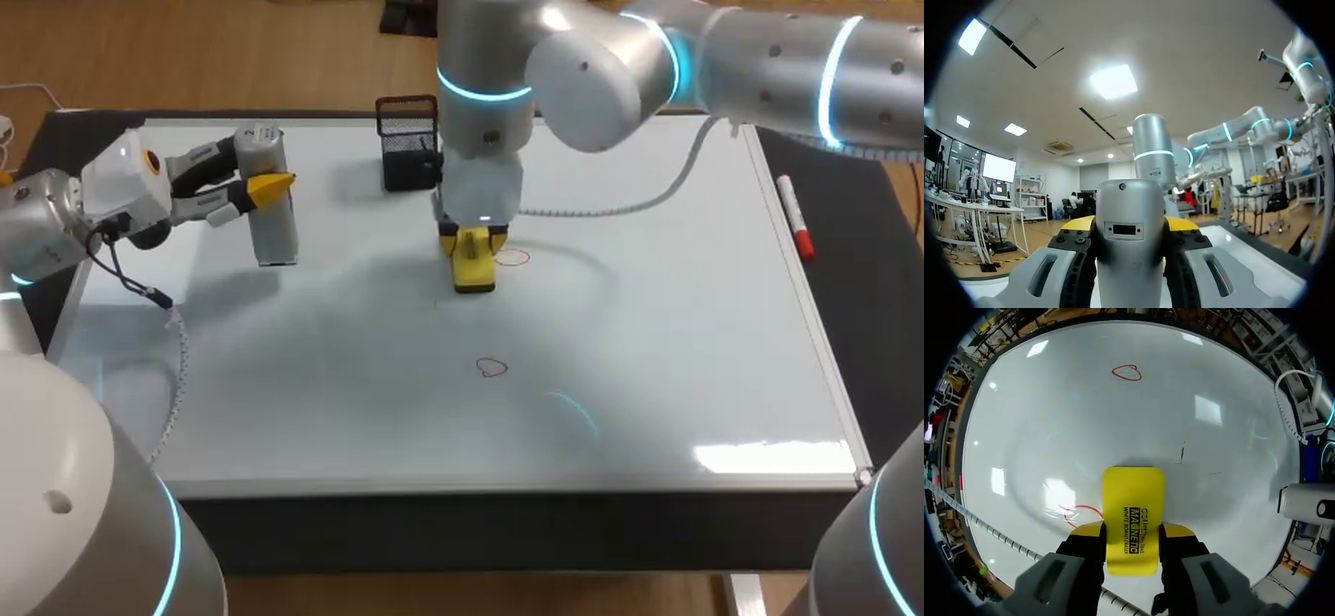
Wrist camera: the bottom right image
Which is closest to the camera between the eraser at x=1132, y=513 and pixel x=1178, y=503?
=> the eraser at x=1132, y=513
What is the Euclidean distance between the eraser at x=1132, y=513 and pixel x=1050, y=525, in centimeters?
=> 10.3 centimeters
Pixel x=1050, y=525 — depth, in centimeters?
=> 12.3 centimeters
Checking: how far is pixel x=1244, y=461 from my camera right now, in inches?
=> 5.3 inches
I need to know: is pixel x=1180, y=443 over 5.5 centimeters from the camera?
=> yes
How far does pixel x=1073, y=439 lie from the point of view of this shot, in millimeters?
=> 128 millimeters
